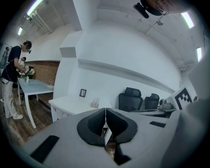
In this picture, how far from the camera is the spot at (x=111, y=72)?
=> 102.6 centimetres
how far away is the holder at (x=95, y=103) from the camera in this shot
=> 63.7 centimetres
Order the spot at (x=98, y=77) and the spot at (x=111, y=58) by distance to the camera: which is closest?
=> the spot at (x=111, y=58)
